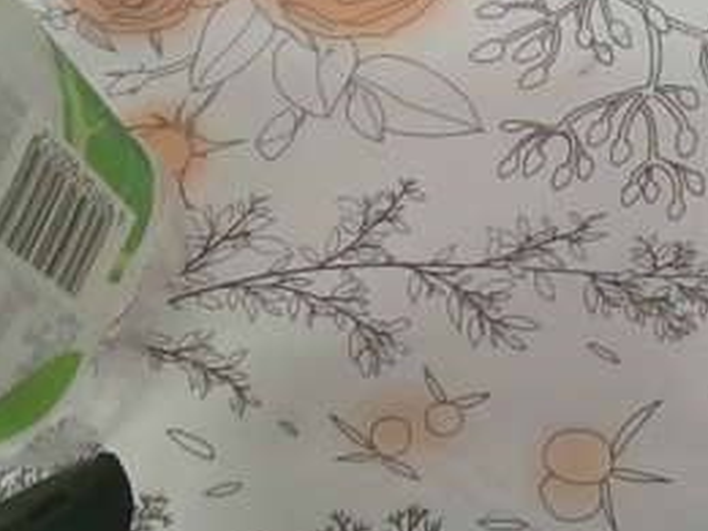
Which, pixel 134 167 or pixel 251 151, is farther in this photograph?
pixel 251 151

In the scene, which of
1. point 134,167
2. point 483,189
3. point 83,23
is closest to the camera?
point 134,167

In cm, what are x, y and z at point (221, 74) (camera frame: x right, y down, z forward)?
(-2.3, -3.4, 20.1)

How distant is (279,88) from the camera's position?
198 mm

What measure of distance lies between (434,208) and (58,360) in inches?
2.68

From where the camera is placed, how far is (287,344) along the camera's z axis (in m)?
0.182

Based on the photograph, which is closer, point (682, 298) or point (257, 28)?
point (682, 298)

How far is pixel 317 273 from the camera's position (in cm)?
18.5

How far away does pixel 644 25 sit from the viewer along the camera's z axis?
0.191 m

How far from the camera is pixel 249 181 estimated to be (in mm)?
193

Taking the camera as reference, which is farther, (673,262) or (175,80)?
(175,80)

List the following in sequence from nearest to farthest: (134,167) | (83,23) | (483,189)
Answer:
1. (134,167)
2. (483,189)
3. (83,23)

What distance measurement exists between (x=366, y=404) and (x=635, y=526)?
48mm

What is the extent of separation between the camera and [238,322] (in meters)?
0.185

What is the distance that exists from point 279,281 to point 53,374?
0.046m

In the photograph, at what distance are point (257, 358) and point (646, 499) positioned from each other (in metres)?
0.068

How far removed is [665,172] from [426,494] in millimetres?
68

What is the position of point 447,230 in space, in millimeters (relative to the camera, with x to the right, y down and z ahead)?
(16, -6, 184)

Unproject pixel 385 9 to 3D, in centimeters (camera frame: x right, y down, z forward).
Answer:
(0.6, -4.7, 20.1)

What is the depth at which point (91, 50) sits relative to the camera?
20.8 centimetres

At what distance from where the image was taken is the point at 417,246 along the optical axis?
18.4cm

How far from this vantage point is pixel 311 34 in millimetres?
201

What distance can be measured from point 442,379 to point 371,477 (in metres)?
0.020
